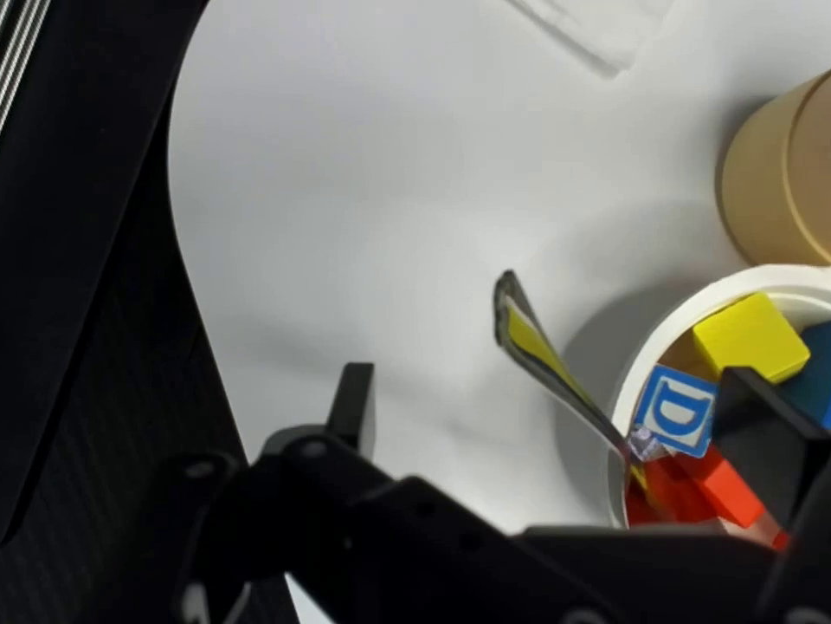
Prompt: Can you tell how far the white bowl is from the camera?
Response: 251 mm.

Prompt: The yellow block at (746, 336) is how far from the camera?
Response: 244 mm.

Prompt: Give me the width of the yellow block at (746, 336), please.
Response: 33 mm.

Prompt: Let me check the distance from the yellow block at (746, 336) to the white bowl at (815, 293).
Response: 36 mm.

